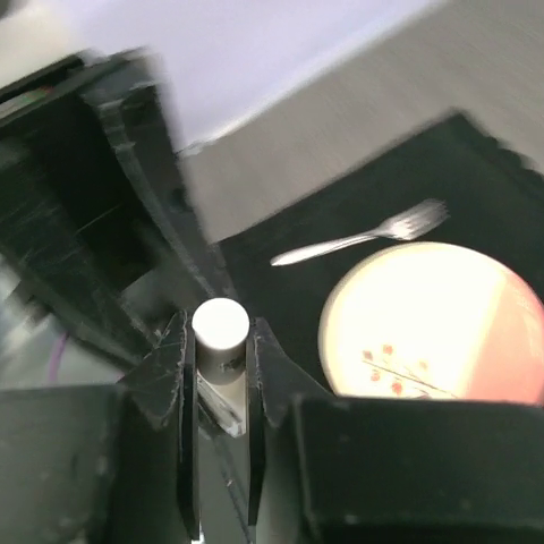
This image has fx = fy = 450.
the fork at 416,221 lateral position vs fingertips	204 millimeters right.
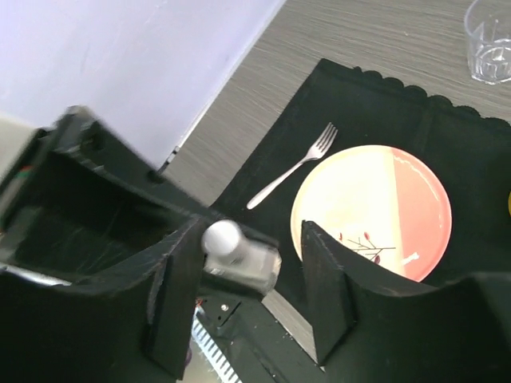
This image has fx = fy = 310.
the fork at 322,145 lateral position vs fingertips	105 millimeters right.
